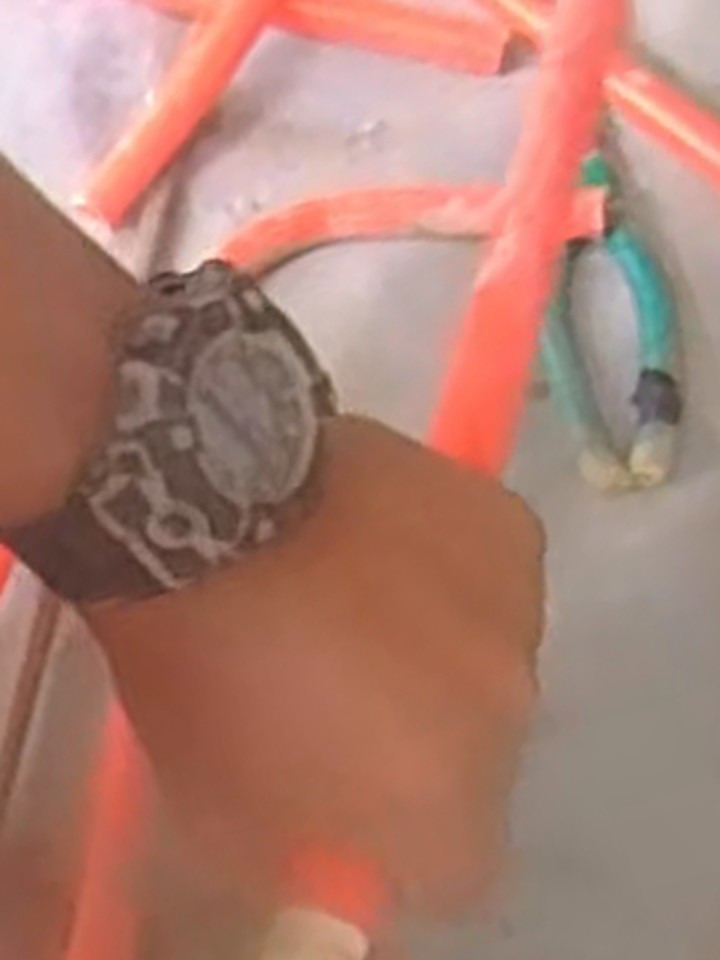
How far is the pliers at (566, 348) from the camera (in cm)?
73.2
